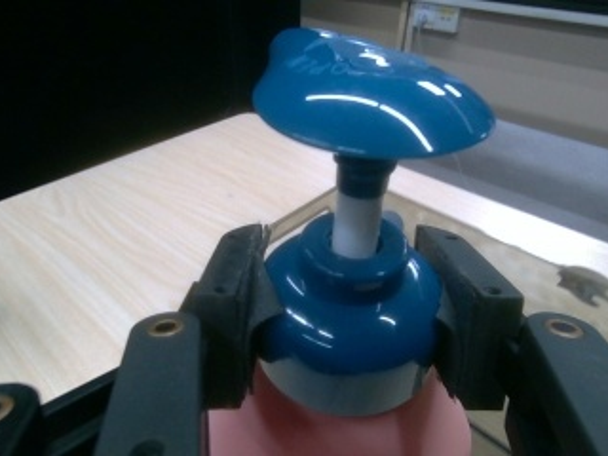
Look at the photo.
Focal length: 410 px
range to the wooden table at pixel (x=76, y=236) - 43 cm
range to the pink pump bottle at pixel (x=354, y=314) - 8 cm
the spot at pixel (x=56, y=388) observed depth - 29 cm
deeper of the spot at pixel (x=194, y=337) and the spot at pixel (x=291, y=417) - the spot at pixel (x=291, y=417)
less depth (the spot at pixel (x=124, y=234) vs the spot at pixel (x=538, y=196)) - the spot at pixel (x=124, y=234)
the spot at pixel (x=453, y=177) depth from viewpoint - 188 cm
